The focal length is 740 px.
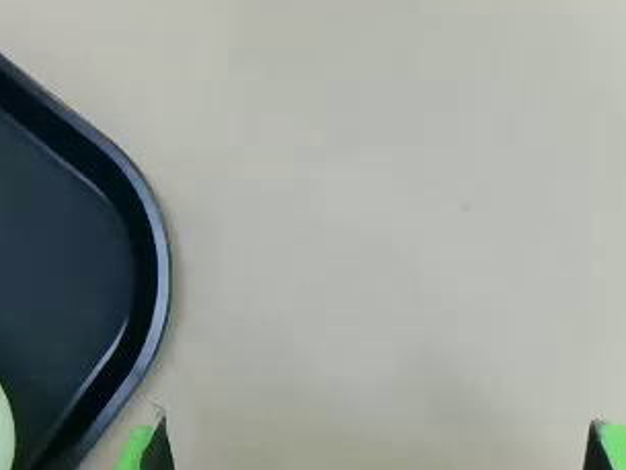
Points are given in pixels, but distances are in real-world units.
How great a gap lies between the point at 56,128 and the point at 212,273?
74 mm

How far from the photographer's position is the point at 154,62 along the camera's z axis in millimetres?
262

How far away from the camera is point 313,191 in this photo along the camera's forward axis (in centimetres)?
25.8

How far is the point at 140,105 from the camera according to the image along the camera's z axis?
0.26 m

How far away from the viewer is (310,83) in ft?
0.87

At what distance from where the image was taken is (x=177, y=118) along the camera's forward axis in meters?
0.26

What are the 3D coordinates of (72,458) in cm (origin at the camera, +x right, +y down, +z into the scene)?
(-8.0, 7.3, 23.0)

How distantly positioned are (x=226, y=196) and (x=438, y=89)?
0.283ft

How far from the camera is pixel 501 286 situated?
25.7cm

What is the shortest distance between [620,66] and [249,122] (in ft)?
0.49

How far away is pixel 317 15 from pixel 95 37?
0.272 feet

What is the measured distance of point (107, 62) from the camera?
0.26m

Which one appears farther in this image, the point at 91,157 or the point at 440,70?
the point at 440,70

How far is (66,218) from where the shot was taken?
0.808ft

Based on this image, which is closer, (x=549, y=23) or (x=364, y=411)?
(x=364, y=411)

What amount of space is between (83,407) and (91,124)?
94 mm

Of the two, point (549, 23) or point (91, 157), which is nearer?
point (91, 157)

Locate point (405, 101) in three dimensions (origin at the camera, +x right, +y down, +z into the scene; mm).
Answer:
(33, -48, 266)

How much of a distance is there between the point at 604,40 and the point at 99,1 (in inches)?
7.80

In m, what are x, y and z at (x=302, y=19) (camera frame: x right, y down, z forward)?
(-0.004, -0.080, 0.269)

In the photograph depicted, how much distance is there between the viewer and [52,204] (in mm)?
247
